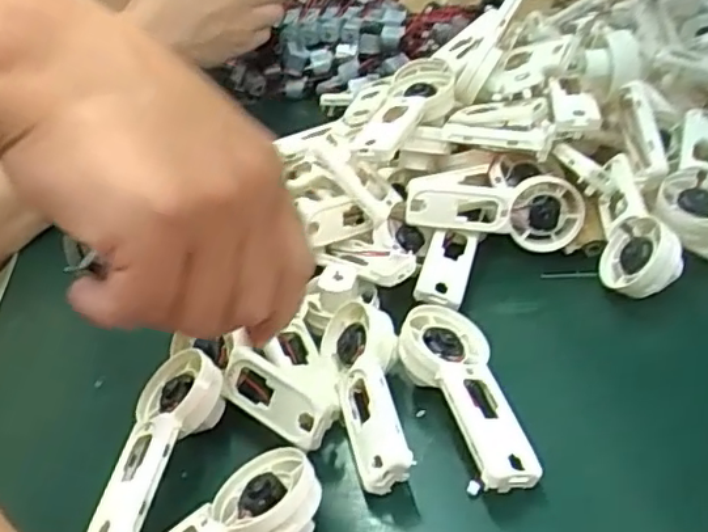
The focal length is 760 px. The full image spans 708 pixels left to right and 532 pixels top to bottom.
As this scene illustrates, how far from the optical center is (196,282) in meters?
0.243

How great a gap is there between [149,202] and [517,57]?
1.048ft

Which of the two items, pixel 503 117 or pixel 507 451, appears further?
pixel 503 117

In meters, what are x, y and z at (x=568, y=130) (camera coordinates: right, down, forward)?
(0.118, -0.074, 0.416)

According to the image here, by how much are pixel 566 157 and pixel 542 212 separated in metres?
0.037

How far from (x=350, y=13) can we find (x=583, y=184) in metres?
0.347

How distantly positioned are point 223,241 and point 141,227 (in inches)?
1.17

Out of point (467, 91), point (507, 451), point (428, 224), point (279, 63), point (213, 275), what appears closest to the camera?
point (213, 275)

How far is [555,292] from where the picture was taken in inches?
15.81

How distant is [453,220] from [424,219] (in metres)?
0.016

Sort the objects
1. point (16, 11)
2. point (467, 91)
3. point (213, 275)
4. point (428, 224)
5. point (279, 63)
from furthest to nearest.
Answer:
1. point (279, 63)
2. point (467, 91)
3. point (428, 224)
4. point (213, 275)
5. point (16, 11)

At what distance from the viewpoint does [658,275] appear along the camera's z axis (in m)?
0.364

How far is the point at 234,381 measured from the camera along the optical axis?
34.2cm

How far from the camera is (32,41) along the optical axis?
0.217m

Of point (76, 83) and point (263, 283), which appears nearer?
point (76, 83)

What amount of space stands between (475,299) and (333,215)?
89mm

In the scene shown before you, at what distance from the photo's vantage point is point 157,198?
0.217 metres

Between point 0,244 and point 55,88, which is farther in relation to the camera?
point 0,244

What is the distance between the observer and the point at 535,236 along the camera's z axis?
1.370 feet

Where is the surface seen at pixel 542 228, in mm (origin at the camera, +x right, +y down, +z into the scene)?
(103, -20, 414)

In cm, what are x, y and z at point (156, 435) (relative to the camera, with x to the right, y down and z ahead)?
(-8.1, 7.0, 31.2)

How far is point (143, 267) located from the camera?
0.750ft

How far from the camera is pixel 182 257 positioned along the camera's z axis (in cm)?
23.0
